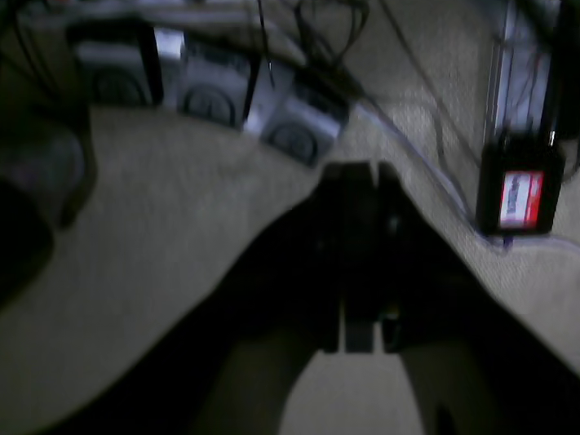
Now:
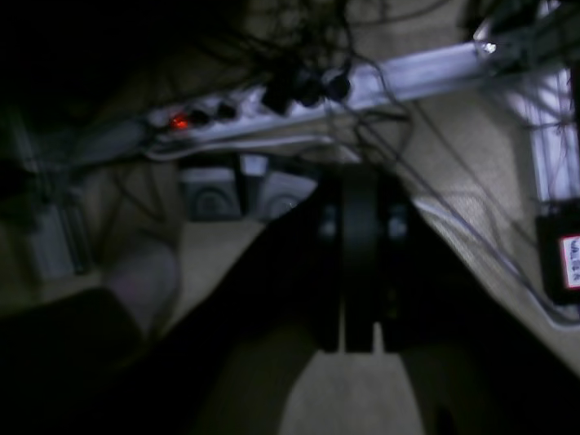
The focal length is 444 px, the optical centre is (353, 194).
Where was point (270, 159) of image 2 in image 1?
[188, 39]
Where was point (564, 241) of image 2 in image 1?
[508, 174]
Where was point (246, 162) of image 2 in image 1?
[159, 39]
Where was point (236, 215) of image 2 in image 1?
[149, 103]
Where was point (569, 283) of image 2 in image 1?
[502, 215]
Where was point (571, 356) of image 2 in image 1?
[489, 259]
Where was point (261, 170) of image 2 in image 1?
[178, 52]
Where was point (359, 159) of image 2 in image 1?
[300, 52]
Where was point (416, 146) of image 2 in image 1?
[368, 41]
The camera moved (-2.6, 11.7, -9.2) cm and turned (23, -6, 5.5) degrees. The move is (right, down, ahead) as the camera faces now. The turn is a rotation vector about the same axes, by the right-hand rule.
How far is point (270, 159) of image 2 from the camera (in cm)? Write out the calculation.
In image 1: (188, 39)
Lens distortion: small
Corrected for the turn = (188, 39) rotated by (-23, 6, -5.5) degrees = (241, 238)
Shift in y = 238 - 159 = 79 px
Pixels from centre = 238 - 194 = 44 px
Depth = (focal length * move down - pixels from centre * move ahead) / shift = (444 * 11.7 - 44 * (-9.2)) / 79 = (5194.8 - (-404.8)) / 79 = 5599.6 / 79 = 70.9 cm
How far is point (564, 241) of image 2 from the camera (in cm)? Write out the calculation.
In image 1: (508, 174)
Lens distortion: small
Corrected for the turn = (508, 174) rotated by (-23, 6, -5.5) degrees = (580, 343)
Shift in y = 343 - 241 = 102 px
Pixels from centre = 343 - 194 = 149 px
Depth = (focal length * move down - pixels from centre * move ahead) / shift = (444 * 11.7 - 149 * (-9.2)) / 102 = (5194.8 - (-1370.8)) / 102 = 6565.6 / 102 = 64.4 cm
